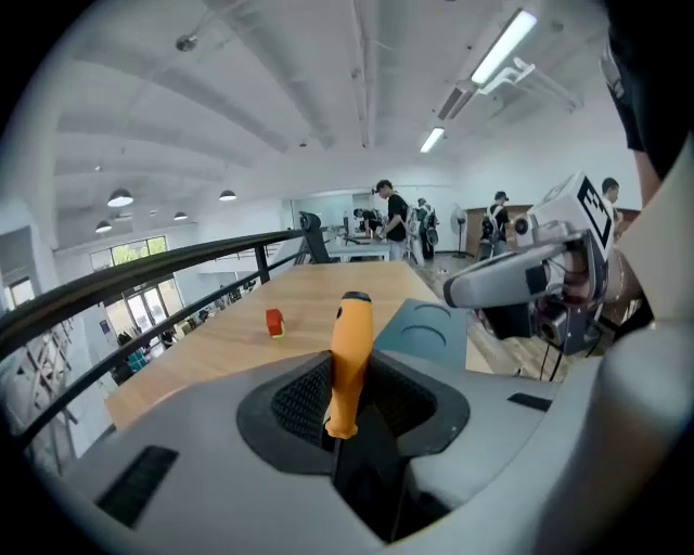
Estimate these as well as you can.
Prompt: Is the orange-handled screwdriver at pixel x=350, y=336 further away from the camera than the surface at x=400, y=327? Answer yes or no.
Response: no

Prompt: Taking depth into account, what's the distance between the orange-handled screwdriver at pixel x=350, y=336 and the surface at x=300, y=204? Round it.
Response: around 553 centimetres

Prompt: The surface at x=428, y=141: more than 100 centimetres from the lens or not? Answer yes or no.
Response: yes

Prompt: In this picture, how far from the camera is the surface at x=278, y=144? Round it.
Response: around 379 centimetres

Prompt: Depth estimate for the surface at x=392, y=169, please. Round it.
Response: around 432 centimetres

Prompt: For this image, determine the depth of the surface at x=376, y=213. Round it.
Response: around 406 centimetres

